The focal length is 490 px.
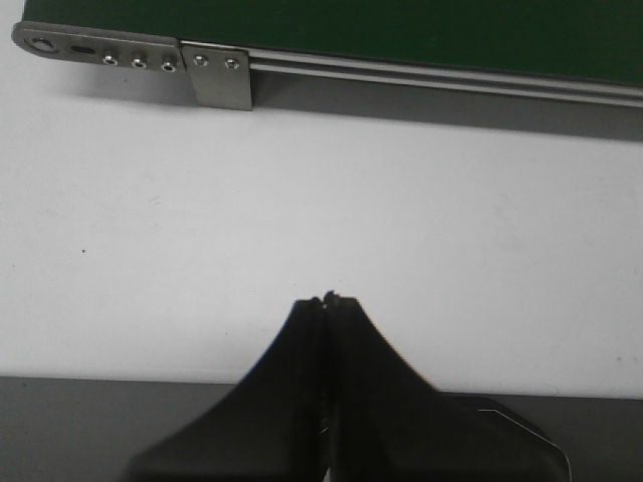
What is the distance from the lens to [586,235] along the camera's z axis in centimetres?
32.4

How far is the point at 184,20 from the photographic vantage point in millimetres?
250

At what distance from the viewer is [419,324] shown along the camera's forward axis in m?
0.300

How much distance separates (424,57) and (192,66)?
0.123m

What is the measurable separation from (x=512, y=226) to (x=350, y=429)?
0.886 ft

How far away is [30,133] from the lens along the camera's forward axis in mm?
300

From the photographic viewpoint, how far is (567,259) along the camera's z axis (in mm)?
319

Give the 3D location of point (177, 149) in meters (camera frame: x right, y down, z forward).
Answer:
(-0.090, -0.043, 0.308)

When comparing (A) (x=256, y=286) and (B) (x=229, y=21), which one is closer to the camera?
(B) (x=229, y=21)

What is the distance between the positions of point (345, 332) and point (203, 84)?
0.222m

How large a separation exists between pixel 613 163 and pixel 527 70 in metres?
0.121

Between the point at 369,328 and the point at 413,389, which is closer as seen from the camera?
the point at 413,389

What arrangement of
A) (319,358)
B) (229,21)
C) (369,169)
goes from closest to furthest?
1. (319,358)
2. (229,21)
3. (369,169)

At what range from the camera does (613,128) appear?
0.343 meters

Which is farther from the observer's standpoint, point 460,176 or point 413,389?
point 460,176

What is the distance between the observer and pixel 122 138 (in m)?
0.306

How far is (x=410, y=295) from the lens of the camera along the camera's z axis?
11.94 inches

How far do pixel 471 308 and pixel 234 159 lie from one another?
0.573 feet

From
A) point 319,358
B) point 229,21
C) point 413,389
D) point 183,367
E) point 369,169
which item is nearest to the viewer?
point 413,389

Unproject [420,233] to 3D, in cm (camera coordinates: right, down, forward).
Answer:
(6.2, 0.9, 31.3)

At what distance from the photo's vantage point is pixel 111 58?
254 millimetres

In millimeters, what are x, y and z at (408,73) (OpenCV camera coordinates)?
(46, -77, 264)

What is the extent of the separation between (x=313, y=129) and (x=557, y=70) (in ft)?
0.471
